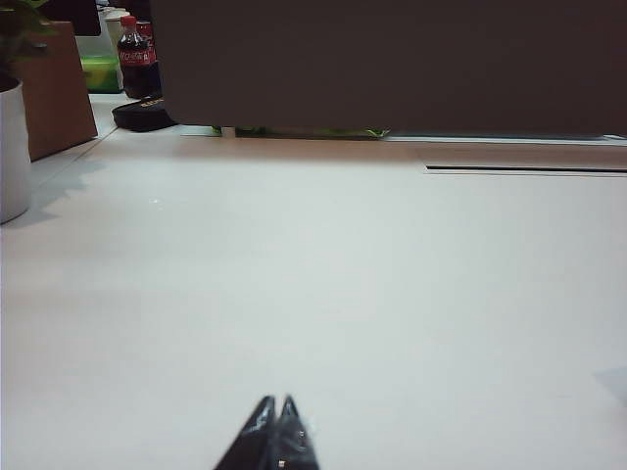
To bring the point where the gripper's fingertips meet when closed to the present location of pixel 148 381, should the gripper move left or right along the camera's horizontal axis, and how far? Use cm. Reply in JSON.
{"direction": "left", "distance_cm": 10.5}

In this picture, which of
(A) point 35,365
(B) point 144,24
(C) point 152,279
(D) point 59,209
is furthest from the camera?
(B) point 144,24

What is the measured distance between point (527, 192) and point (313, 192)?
28.5 cm

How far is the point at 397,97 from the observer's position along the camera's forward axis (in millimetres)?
711

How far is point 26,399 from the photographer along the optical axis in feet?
0.92

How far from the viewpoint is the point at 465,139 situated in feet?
2.59

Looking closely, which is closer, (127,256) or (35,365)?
(35,365)

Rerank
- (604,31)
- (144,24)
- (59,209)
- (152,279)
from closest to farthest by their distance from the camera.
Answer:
(152,279) → (59,209) → (604,31) → (144,24)

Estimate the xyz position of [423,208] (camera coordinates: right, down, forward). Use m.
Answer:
(0.124, -0.034, 0.543)

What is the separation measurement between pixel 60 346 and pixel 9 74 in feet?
1.02

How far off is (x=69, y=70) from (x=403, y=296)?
0.58 m

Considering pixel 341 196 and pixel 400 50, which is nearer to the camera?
pixel 341 196

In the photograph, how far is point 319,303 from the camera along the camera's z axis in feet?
1.23

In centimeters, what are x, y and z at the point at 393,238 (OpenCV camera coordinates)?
(7.7, 0.2, 47.6)

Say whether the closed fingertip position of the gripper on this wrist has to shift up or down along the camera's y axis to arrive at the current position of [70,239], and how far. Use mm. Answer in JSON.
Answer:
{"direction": "up", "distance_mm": 35}

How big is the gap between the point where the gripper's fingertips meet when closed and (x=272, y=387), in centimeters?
21.2

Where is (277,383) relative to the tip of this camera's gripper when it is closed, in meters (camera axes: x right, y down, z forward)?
(-0.020, 0.061, 0.203)

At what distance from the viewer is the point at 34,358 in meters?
0.31

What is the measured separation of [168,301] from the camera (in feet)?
1.21

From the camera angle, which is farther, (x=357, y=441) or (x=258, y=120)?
(x=258, y=120)

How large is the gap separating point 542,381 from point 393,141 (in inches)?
20.87

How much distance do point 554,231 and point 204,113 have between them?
1.794 ft

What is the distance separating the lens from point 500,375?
312mm

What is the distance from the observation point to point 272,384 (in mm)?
297

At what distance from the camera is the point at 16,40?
1.479 feet

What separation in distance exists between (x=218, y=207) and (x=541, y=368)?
370mm

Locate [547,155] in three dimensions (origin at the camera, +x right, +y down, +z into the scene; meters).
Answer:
(0.367, -0.132, 0.729)
